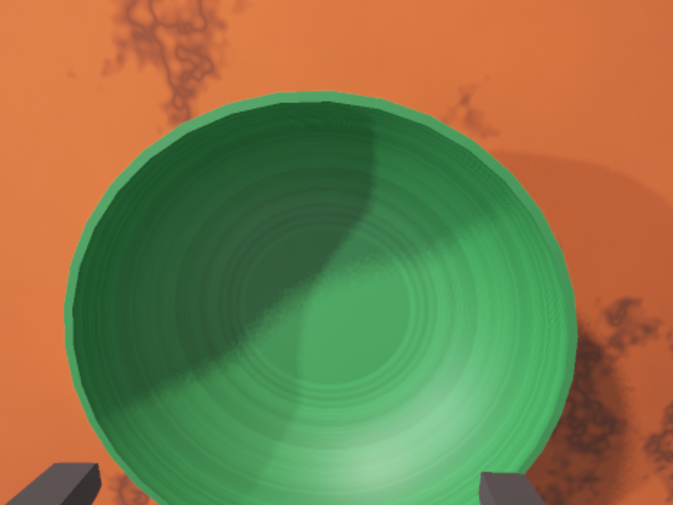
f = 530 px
the bowl at pixel (319, 324) depth value: 22.8 centimetres
point (255, 398) depth (from camera): 23.3 centimetres
line length point (414, 274) to the bowl at pixel (319, 324): 4.6 centimetres
